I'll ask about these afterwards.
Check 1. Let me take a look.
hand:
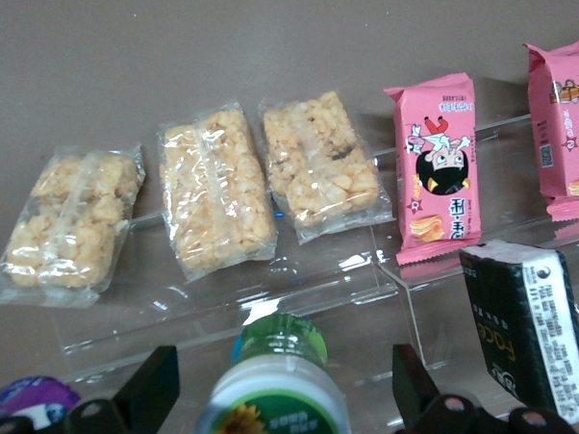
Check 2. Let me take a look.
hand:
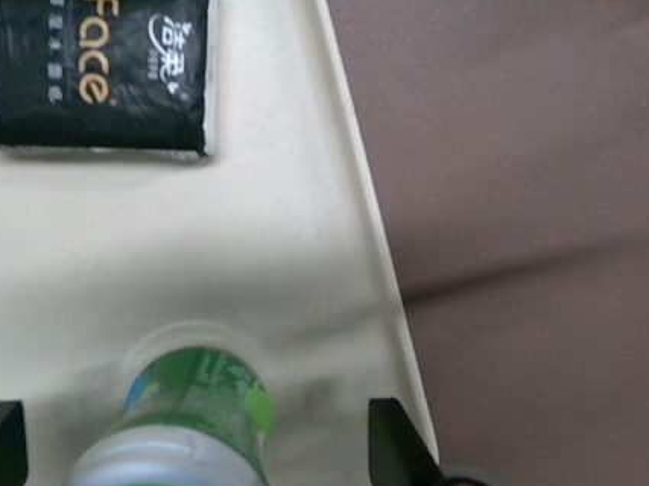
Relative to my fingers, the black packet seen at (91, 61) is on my left.
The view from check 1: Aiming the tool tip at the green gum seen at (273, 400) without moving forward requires 3 millimeters to the left and 1 millimeter down.
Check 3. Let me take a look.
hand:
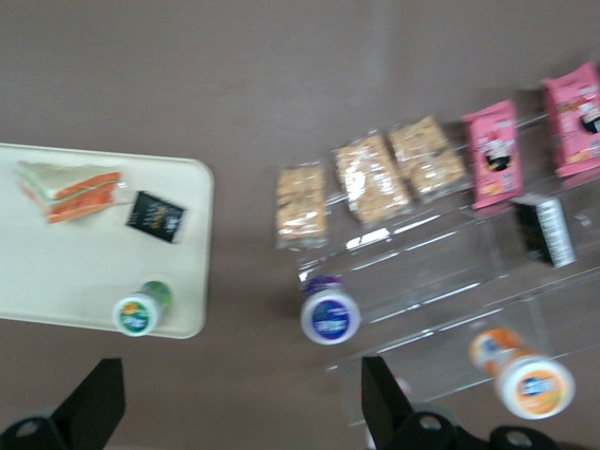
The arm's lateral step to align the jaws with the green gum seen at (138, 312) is 163 millimeters to the left.
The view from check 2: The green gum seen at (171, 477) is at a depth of 121 millimeters.
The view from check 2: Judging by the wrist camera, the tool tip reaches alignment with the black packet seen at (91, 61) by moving up.
